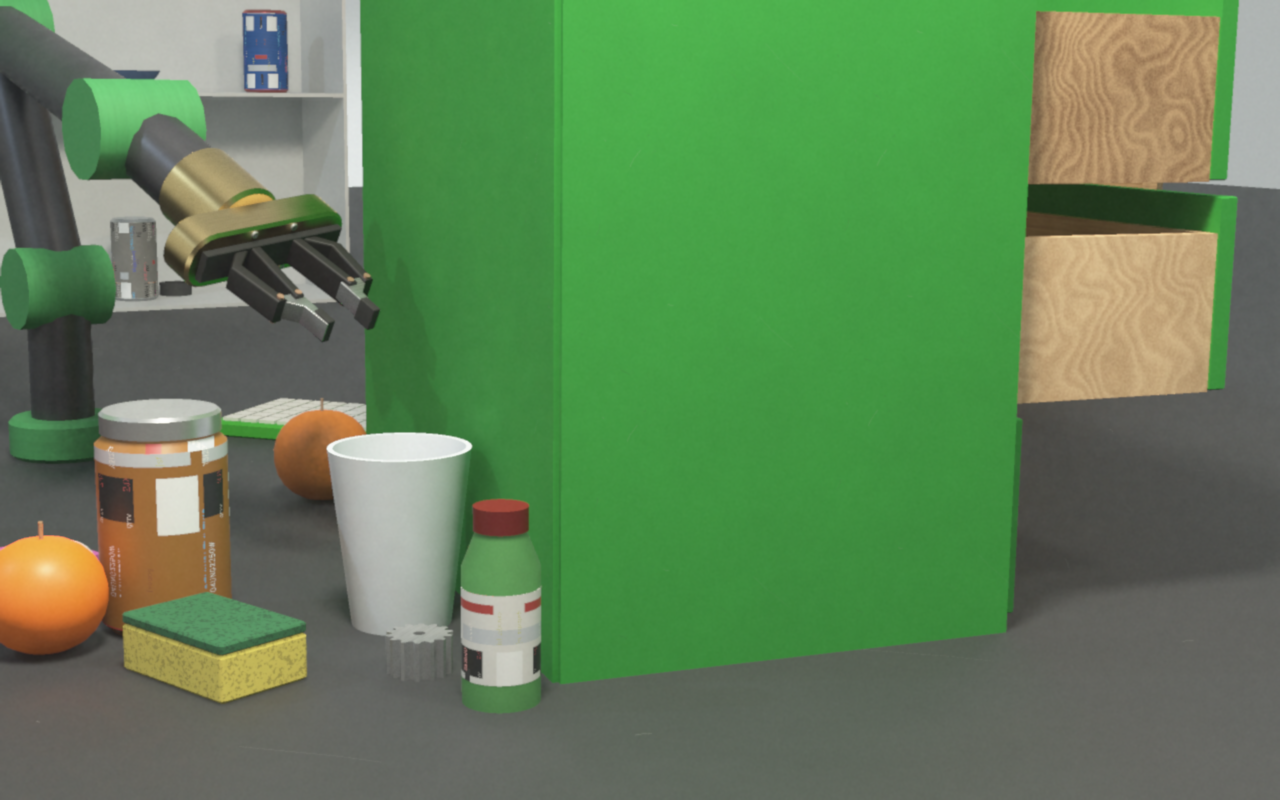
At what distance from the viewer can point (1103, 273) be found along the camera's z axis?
110.1 cm

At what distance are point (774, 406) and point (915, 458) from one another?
100 millimetres

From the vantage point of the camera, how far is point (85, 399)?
5.169ft

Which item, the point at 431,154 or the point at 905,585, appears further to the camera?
the point at 431,154

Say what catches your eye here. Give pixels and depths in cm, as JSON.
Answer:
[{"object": "sponge", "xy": [215, 646], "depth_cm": 95.3}, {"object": "jar", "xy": [161, 503], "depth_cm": 104.8}]

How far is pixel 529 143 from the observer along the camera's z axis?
0.987 meters

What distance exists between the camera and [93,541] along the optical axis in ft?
4.247

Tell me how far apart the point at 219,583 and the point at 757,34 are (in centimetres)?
45.6

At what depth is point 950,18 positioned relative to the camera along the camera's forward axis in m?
1.018

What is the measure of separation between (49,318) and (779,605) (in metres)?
0.800

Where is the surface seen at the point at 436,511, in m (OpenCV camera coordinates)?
(-0.121, 0.066, 1.068)

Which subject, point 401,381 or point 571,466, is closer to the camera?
point 571,466

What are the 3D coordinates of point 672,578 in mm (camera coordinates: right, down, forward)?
(18, 101, 1012)

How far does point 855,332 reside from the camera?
102.9 centimetres

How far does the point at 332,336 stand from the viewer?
2.360 m

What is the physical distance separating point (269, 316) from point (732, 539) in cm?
34.7

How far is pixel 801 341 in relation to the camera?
1017mm

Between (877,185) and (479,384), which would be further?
(479,384)
